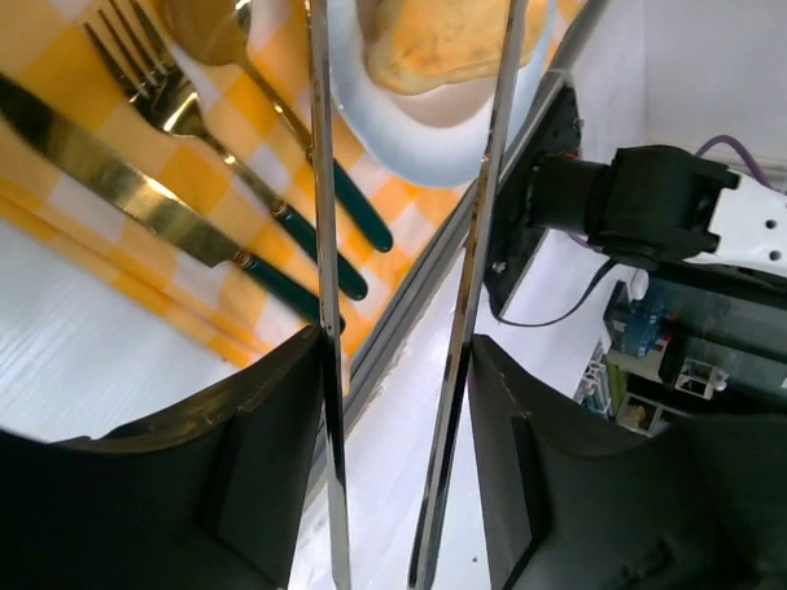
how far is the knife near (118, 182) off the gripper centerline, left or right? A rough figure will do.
Left by 4 inches.
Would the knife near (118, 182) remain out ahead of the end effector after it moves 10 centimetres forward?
No.
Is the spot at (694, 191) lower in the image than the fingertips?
No.
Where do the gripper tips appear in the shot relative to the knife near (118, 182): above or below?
Below.
